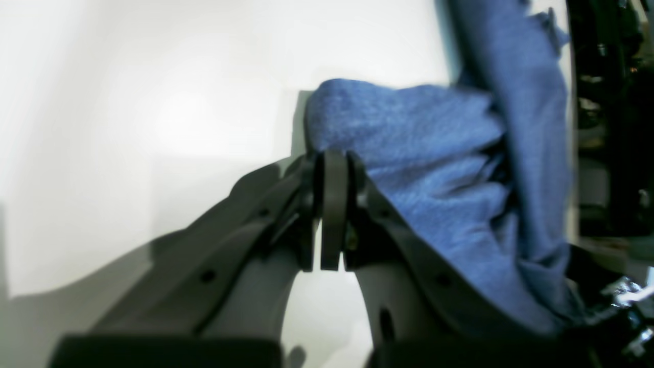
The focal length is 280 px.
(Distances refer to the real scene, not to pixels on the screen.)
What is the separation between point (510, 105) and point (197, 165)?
22.2cm

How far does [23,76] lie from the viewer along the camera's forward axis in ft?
0.247

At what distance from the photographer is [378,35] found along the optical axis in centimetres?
17.7

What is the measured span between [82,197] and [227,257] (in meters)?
0.057

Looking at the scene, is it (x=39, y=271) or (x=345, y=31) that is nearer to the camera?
(x=39, y=271)

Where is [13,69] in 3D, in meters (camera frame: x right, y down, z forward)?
(-0.088, -0.032, 0.074)

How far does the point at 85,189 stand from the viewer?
0.084 m

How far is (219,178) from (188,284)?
60mm

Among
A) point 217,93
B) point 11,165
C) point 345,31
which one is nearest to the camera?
point 11,165

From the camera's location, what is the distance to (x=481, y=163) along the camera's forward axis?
0.200 metres

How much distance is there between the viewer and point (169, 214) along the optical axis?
9.8 cm

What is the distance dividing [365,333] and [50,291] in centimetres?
14.1

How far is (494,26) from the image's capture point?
20.7 centimetres

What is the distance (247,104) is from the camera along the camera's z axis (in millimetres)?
118

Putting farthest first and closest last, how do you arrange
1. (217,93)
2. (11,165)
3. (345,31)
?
1. (345,31)
2. (217,93)
3. (11,165)

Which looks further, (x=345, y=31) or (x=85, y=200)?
(x=345, y=31)

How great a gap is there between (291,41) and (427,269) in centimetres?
12.0

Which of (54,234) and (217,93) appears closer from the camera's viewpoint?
(54,234)

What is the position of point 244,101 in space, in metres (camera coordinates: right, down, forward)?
(-0.037, -0.036, 0.117)

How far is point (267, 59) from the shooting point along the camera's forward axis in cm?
12.5

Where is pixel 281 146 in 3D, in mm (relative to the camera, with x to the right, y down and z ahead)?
(-23, -19, 128)

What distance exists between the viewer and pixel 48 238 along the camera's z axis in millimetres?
79

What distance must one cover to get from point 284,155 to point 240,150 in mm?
21
